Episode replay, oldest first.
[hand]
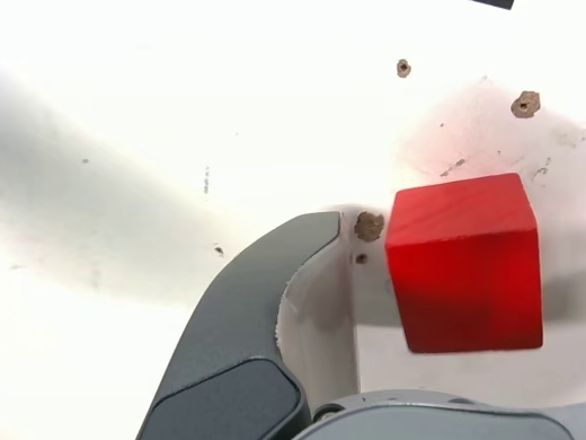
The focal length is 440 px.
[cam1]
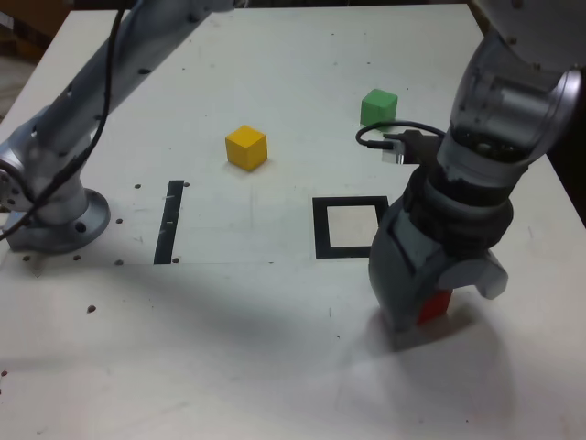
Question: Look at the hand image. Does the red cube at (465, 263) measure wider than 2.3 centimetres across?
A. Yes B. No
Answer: A

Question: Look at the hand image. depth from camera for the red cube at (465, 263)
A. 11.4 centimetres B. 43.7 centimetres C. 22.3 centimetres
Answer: A

